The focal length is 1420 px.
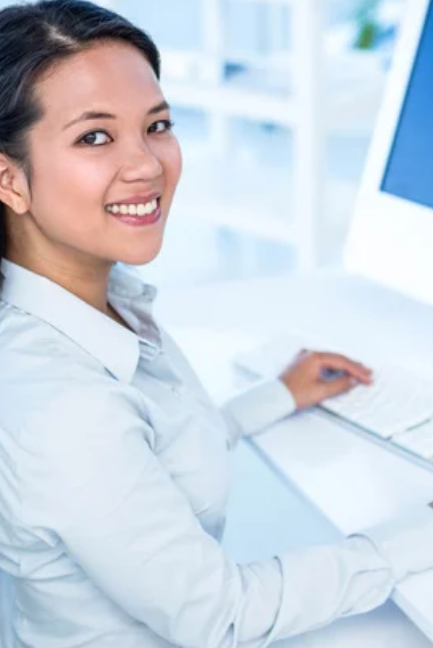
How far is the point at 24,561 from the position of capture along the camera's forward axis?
1.36 metres

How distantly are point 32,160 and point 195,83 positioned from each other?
7.55 ft

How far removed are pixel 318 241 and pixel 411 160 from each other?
5.29 ft

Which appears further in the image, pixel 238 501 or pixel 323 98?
pixel 323 98

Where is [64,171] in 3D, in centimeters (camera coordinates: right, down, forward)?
(-15, -15, 139)

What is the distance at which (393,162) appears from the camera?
6.15ft

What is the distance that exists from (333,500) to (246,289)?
71cm

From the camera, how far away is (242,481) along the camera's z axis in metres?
2.55

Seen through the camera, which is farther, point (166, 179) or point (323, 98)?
point (323, 98)

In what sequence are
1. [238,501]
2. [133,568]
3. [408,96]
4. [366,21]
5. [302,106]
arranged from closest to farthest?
[133,568]
[408,96]
[238,501]
[302,106]
[366,21]

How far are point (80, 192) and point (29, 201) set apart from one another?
0.05 meters

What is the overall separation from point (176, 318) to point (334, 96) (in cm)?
155

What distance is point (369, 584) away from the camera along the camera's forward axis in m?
1.38

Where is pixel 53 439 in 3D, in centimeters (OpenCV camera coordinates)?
(-15, 10, 129)

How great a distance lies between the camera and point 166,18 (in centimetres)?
642

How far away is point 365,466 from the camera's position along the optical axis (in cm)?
160

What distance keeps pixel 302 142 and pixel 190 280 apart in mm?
1146

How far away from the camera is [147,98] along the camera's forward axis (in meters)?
1.43

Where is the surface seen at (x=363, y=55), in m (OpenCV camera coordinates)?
(0.42, -0.78, 4.09)

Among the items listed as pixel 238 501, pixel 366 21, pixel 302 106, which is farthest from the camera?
pixel 366 21

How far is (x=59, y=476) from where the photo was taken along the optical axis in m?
1.28

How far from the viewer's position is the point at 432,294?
182 centimetres

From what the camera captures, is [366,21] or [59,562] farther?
[366,21]
